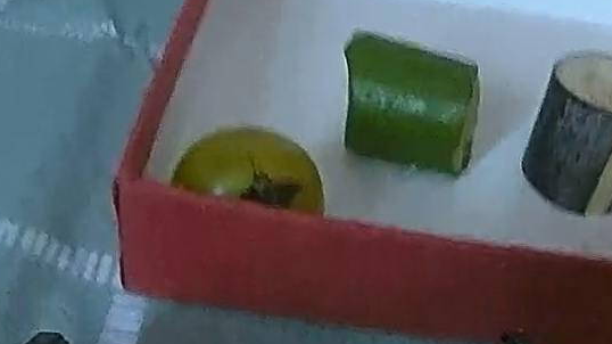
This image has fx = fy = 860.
**Question:** To bring the green tomato at x=248, y=166 over to the green cucumber chunk, does the robot need to move it down or up in the image?
**Answer:** up

**Question:** If the robot picked up the green tomato at x=248, y=166, which horizontal direction would it need to carry it to reach the green cucumber chunk?
**Answer:** right

